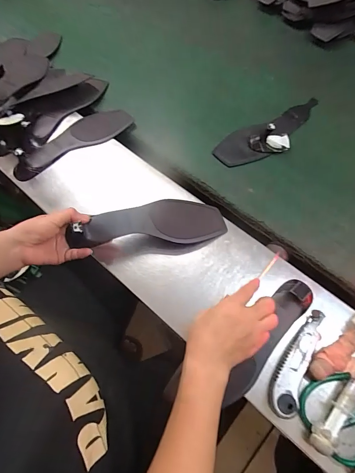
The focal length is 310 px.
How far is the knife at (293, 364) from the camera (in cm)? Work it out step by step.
Opposite edges: (313, 310), (280, 417)
True span parallel to the image plane ~ 15.1 cm
Span in the image = sqrt((313 - 280)**2 + (417 - 310)**2) = 112 px
Distance from the camera = focal length * true span / span in the image = 310 * 15.1 / 112 = 41.8 cm
